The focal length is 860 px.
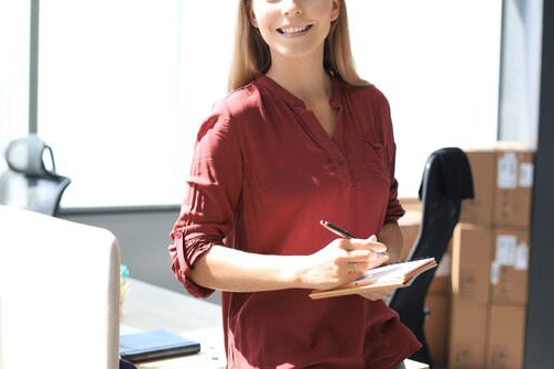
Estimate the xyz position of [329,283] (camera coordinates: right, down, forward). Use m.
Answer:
(0.08, 0.15, 1.32)

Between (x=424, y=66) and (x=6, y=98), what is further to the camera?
(x=424, y=66)

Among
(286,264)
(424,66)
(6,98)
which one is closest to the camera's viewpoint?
(286,264)

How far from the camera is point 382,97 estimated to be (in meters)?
1.66

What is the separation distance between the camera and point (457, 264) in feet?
15.5

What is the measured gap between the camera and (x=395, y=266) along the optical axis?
1.41m

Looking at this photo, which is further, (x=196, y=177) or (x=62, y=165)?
(x=62, y=165)

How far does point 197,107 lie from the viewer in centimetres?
476

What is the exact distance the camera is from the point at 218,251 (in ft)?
4.56

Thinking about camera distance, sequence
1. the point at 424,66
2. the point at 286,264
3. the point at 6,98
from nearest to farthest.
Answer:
1. the point at 286,264
2. the point at 6,98
3. the point at 424,66

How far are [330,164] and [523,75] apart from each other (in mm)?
3834

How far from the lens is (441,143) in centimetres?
542

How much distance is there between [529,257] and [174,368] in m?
3.15

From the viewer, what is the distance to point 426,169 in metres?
2.91

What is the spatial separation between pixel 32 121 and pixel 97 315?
3075 mm

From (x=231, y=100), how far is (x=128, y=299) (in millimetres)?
1463

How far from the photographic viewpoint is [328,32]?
163cm

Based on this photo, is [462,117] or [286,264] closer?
[286,264]

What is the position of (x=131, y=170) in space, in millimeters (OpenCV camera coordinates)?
(-785, -77, 4599)

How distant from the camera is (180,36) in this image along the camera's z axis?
4.65 metres

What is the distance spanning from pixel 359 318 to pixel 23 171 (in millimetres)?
2242

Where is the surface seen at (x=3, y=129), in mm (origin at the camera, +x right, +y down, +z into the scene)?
(-1358, -274, 4210)

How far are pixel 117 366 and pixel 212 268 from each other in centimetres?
21
